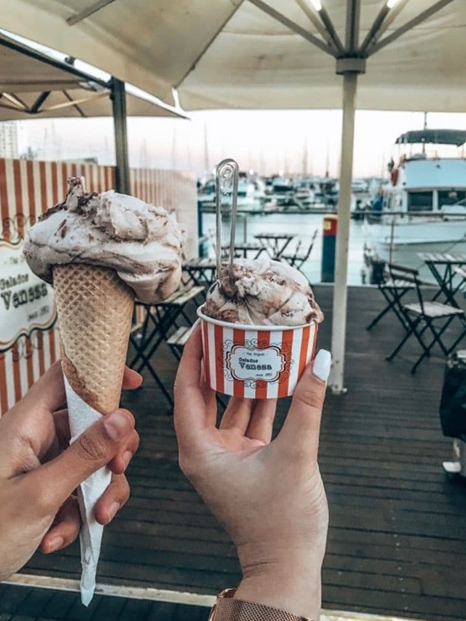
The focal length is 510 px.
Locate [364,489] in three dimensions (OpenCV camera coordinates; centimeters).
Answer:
(82, 111, 318)

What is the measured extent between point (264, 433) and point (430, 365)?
15.1 ft

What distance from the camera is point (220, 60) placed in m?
4.75

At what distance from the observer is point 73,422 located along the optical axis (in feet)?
4.34

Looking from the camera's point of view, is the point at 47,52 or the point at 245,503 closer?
the point at 245,503

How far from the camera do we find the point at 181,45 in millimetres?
4100

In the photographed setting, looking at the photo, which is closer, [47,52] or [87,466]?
[87,466]

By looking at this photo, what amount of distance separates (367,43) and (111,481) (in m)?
3.59

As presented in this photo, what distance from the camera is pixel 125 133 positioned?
15.5ft

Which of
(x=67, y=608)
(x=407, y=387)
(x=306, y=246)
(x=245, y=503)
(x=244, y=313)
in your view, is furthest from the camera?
(x=306, y=246)

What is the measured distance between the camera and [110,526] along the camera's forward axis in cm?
282

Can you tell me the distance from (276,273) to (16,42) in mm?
3166

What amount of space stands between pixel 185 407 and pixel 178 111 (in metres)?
4.60

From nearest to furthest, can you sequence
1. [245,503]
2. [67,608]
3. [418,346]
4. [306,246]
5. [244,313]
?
[245,503]
[244,313]
[67,608]
[418,346]
[306,246]

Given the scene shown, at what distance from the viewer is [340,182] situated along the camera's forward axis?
4.26 metres

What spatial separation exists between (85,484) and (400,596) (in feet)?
5.64

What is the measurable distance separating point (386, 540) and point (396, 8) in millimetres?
3521

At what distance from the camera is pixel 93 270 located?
1.22m

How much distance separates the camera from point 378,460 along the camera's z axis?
3533 millimetres

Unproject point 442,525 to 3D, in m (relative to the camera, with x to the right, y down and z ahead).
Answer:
(1.15, 1.19, 2.81)

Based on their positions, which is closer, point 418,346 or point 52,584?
point 52,584

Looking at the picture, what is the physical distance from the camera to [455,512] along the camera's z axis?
2931 millimetres

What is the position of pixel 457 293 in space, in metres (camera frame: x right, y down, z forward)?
(4.10, -0.31, 9.33)
